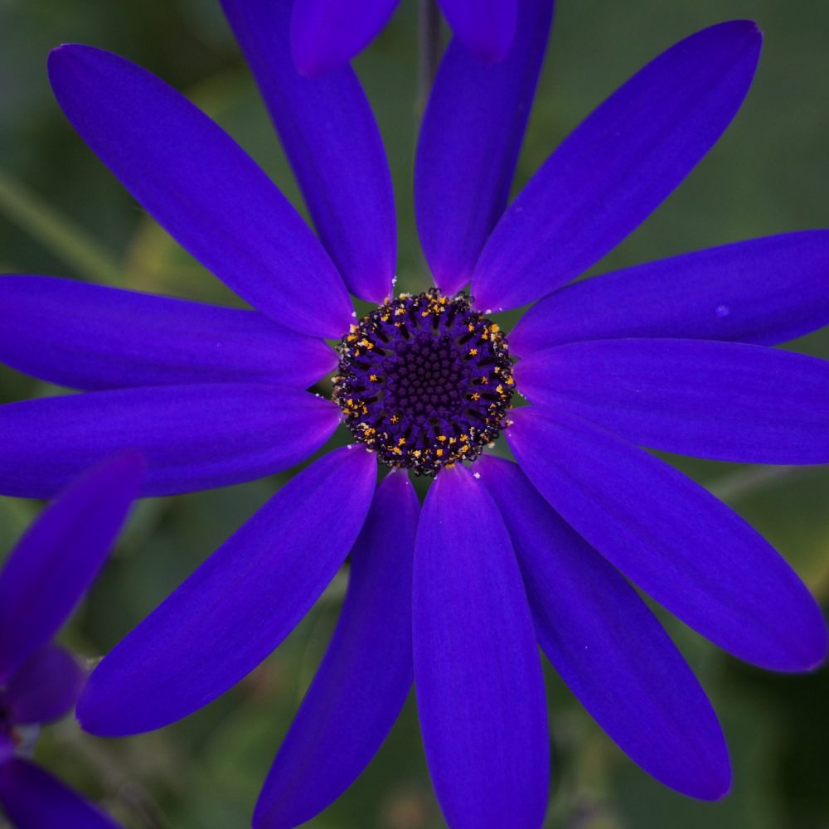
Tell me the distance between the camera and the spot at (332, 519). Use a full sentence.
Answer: From the lens, the spot at (332, 519) is about 0.101 m away.
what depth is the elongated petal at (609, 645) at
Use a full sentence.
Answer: The camera is separated from the elongated petal at (609, 645) by 0.098 m.
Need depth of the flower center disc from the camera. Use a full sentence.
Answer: The camera depth at the flower center disc is 0.109 m.
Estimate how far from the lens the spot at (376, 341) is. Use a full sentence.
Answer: The range from the camera to the spot at (376, 341) is 0.109 m.
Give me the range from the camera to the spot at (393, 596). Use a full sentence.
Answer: From where the picture was taken, the spot at (393, 596) is about 0.101 m away.
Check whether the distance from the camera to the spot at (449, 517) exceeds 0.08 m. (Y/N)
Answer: Y
